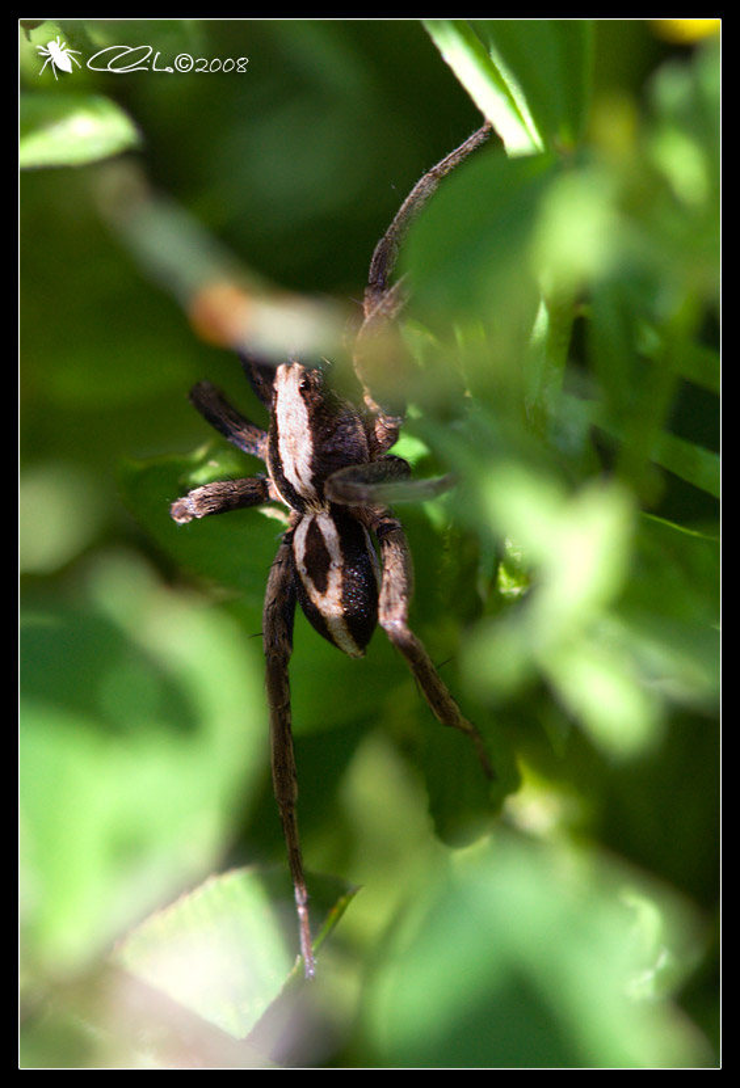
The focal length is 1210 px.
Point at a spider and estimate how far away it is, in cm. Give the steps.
Pixel: (328, 517)
Edge pixels: (308, 975), (446, 156)
Apparent size = sqrt((446 - 308)^2 + (975 - 156)^2) = 831 px
True size: about 4.3 cm
Distance from the camera = focal length * true size / apparent size = 1210 * 4.3 / 831 = 6.3 cm
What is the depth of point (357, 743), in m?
0.06
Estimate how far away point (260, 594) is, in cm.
6.2
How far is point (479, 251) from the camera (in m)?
0.04
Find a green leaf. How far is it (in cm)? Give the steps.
Pixel: (534, 969)
Edge pixels: (374, 974), (689, 964)
Apparent size = sqrt((689 - 374)^2 + (974 - 964)^2) = 315 px
True size: about 1.1 cm
Distance from the camera = focal length * true size / apparent size = 1210 * 1.1 / 315 = 4.2 cm
